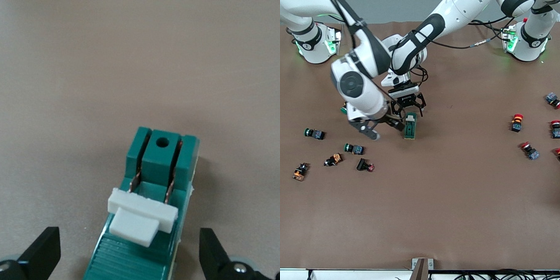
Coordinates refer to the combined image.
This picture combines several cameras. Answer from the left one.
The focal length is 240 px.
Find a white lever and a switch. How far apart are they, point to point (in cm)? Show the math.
White lever: at (141, 217), depth ≈ 12.8 cm
Switch: at (159, 157), depth ≈ 15.2 cm
Gap across the image ≈ 3.3 cm
Depth gap = 15.2 - 12.8 = 2.4 cm
Straight-line distance = √(gap across the image² + depth gap²) = √(3.3² + 2.4²) = 4.1 cm
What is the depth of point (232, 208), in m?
0.177
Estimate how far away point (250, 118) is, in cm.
23.1
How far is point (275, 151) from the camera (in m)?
0.205
